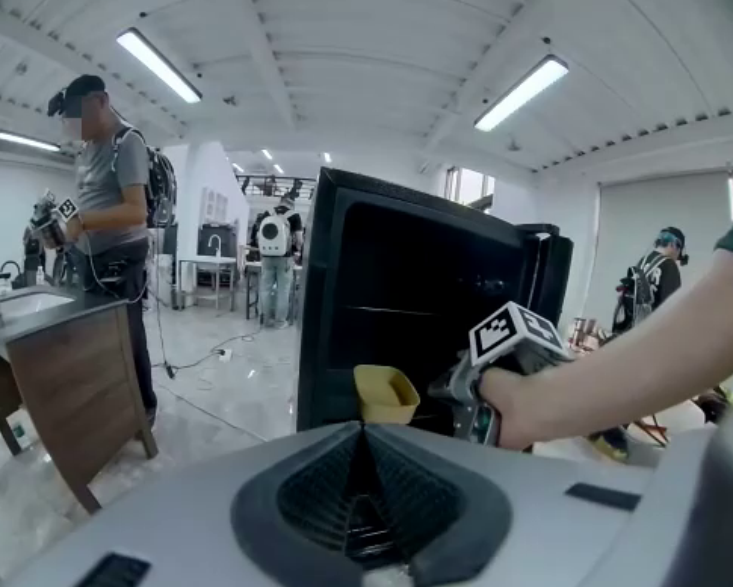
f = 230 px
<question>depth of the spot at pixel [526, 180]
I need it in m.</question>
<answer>3.1 m.</answer>
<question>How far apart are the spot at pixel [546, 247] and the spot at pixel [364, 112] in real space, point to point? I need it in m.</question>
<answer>3.2 m.</answer>
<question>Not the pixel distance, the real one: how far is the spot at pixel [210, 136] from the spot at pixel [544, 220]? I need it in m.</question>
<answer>5.1 m.</answer>
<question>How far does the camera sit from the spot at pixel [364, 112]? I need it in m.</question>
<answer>2.6 m.</answer>
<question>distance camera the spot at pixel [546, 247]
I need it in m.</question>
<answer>0.3 m.</answer>
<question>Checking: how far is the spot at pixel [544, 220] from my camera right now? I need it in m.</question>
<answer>3.0 m.</answer>
